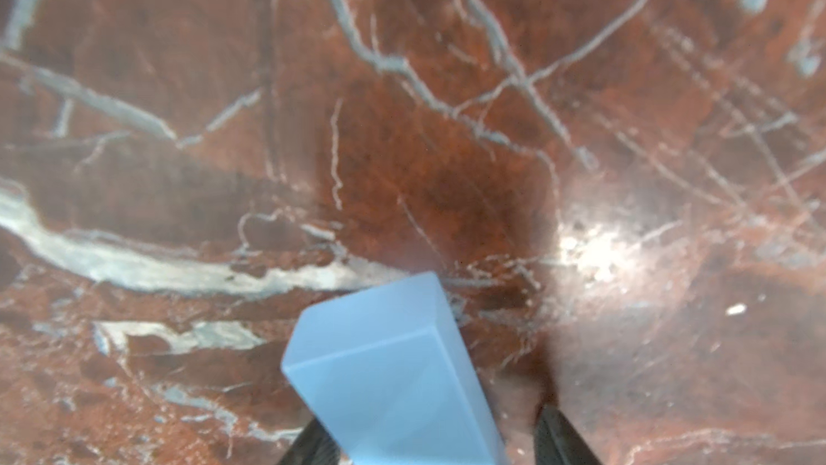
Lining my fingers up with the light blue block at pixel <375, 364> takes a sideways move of 0.4 inches to the left.
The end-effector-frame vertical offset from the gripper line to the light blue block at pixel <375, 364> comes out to 1.5 inches up.
